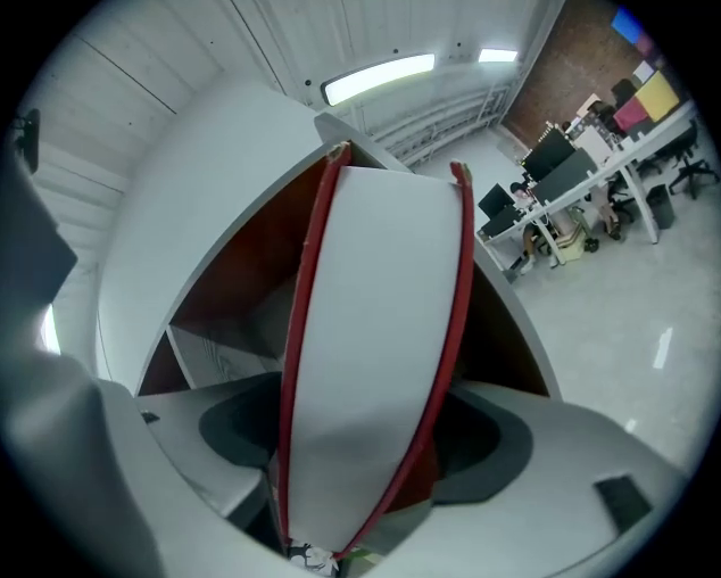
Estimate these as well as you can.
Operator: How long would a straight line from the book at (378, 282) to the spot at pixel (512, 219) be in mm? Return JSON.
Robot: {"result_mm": 2898}
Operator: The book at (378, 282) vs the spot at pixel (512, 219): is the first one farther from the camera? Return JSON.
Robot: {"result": false}
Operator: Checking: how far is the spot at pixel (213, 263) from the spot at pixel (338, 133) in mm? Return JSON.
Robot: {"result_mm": 150}
